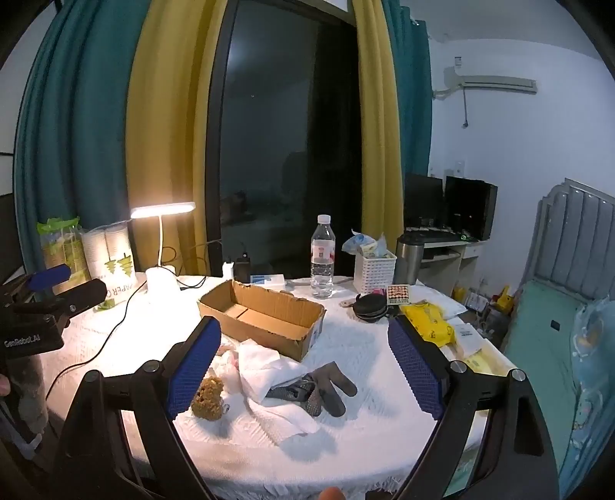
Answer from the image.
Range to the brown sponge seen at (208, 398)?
28.0 centimeters
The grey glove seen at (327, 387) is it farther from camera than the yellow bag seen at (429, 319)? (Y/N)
N
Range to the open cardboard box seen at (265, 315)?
55.3 centimeters
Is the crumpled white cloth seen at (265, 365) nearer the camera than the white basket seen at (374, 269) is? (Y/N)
Y
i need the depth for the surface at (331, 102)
112.0 centimeters
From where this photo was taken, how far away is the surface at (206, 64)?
55.6 centimeters
